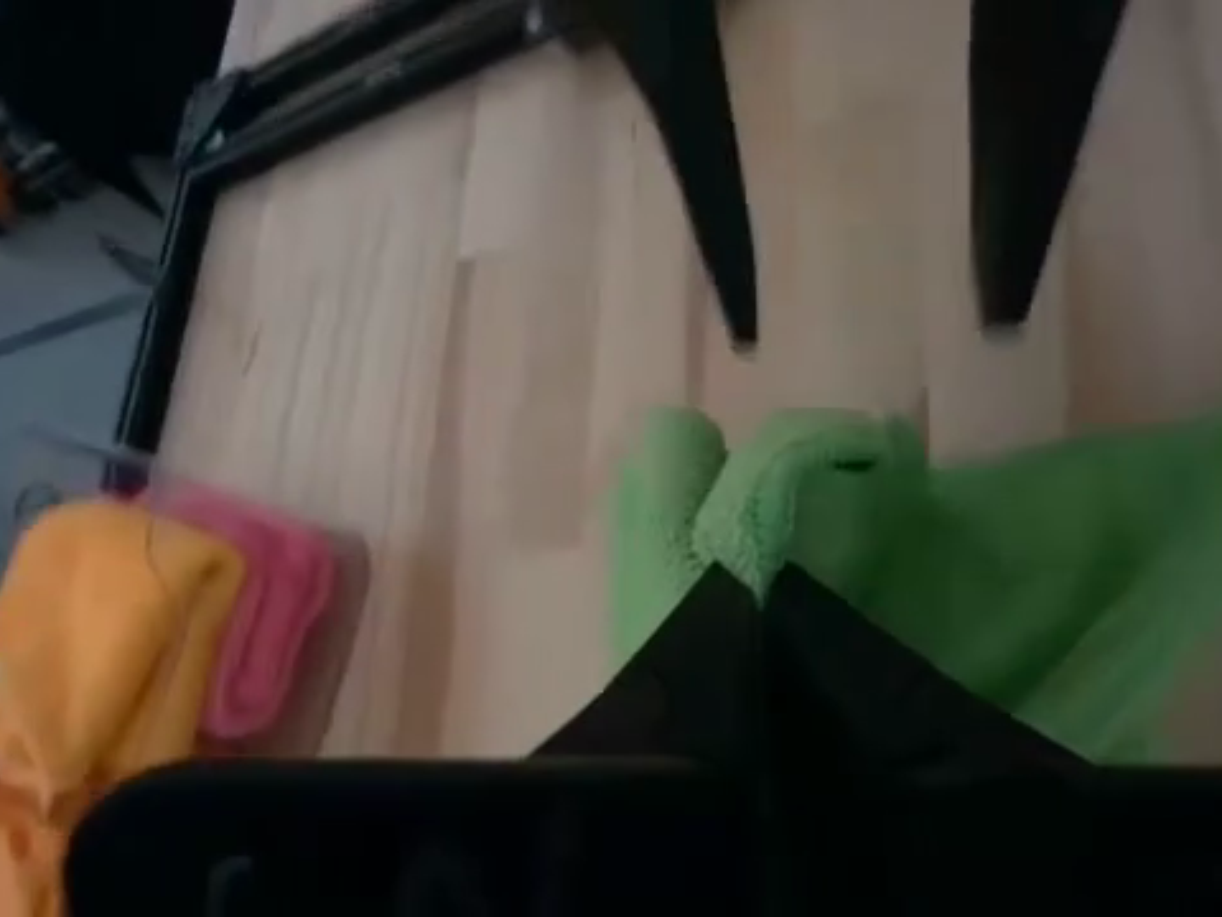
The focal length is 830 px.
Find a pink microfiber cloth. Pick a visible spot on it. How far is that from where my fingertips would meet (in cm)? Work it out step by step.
Where the fingertips would meet: at (767, 610), depth: about 11.0 cm
Pink microfiber cloth: at (286, 551), depth: about 35.9 cm
Ahead = object depth - fingertip depth = 35.9 - 11.0 = 24.9 cm
Right of the fingertips: about -18.7 cm
Down from the fingertips: about 1.8 cm
Straight-line distance = sqrt(ahead^2 + right^2 + down^2) = sqrt(24.9^2 + (-18.7)^2 + 1.8^2) = 31.2 cm
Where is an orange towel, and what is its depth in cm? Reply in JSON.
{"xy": [92, 640], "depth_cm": 31.9}
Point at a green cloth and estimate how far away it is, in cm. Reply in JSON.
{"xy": [1050, 564], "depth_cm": 22.1}
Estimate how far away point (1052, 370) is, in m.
0.255
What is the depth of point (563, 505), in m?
0.335
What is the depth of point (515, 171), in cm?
41.4
